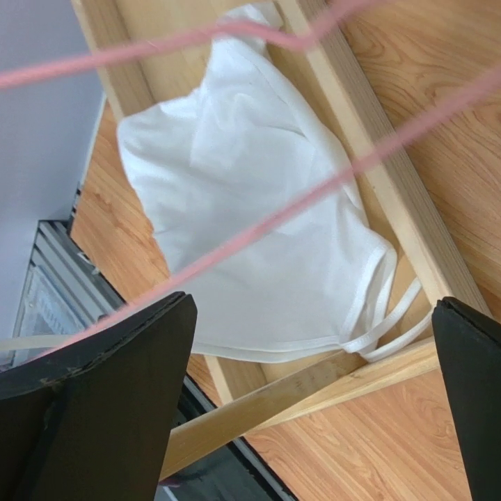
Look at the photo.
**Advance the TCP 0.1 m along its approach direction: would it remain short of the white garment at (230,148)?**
yes

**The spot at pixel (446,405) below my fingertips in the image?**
Yes.

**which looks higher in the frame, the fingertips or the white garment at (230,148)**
In the frame, the white garment at (230,148) appears higher than the fingertips.

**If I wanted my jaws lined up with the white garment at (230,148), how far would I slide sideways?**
Close to 0.076 m to the left.

